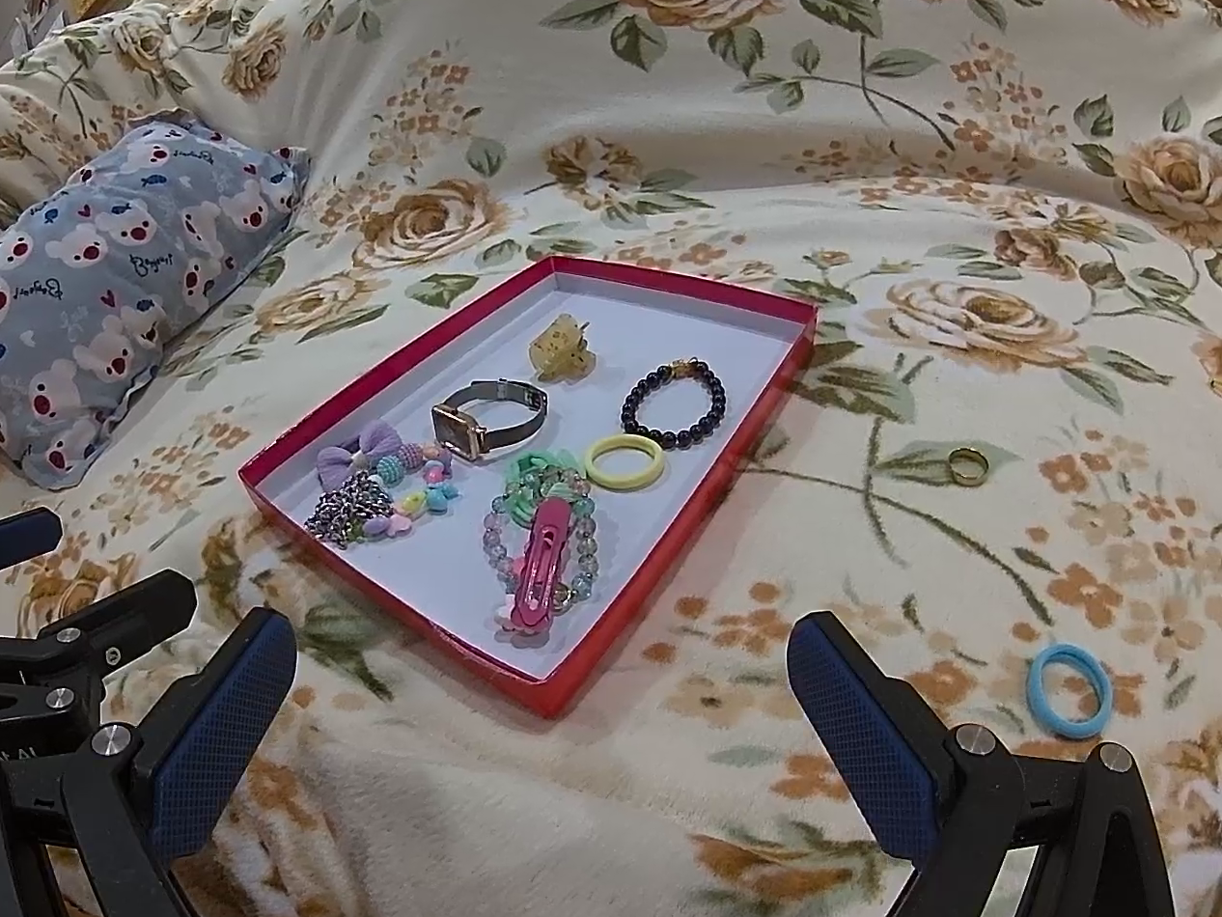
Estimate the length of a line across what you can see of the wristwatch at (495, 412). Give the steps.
Real size ≈ 6.7 cm
Endpoints: (435, 437), (544, 392)
Size in pixels = √((544 − 435)² + (437 − 392)²) = 118 px
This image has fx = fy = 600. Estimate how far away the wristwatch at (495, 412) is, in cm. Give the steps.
Depth = focal length × real size / size in pixels = 600 × 6.7 / 118 = 34.1 cm
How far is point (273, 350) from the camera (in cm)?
53.5
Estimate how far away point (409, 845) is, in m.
0.140
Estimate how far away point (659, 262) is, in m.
0.477
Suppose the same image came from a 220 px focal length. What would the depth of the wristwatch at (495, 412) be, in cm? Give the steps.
Depth = focal length × real size / size in pixels = 220 × 6.7 / 118 = 12.5 cm
